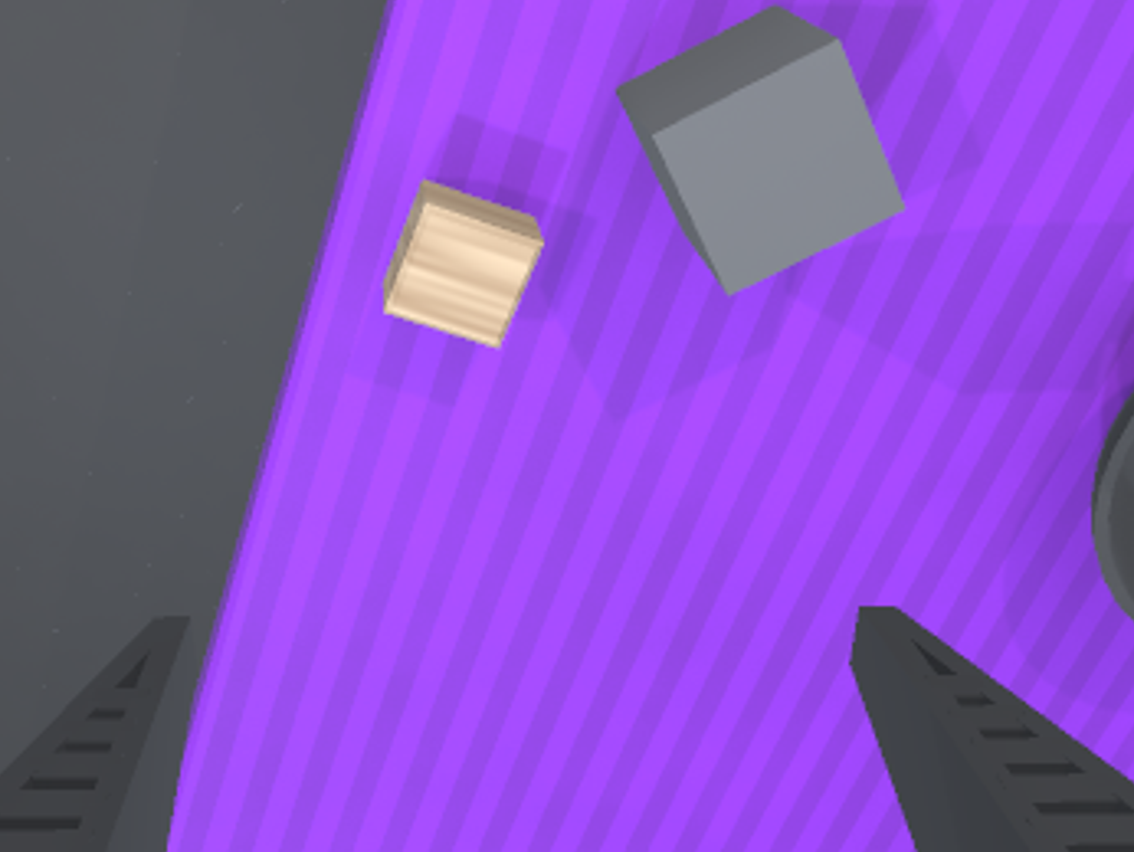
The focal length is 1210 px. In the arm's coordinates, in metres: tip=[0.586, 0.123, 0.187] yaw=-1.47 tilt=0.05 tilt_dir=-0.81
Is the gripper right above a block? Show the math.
Block: at (460, 263)
Spot straight below the gripper: (452, 257)
Error right in the picture ≈ 0.002 m
Error up in the picture ≈ -0.001 m
Picture right, in the arm's axes = (cos(yaw), sin(yaw)) = (cos(-1.47), sin(-1.47)) = (0.101, -0.995)
Picture up, in the arm's axes = (-sin(yaw), cos(yaw)) = (0.995, 0.101)
Move = error right × picture right + error up × picture up = 0.002 × (0.101, -0.995) + (-0.001) × (0.995, 0.101) = (-0.001, -0.002) m
Target = tip + move = (0.586, 0.123) + (-0.001, -0.002) = (0.585, 0.121) m
Length of the move = √((-0.001)² + (-0.002)²) = 0.002 m
Lined up (within 0.02 m)? 0.002 < 0.02, so yes
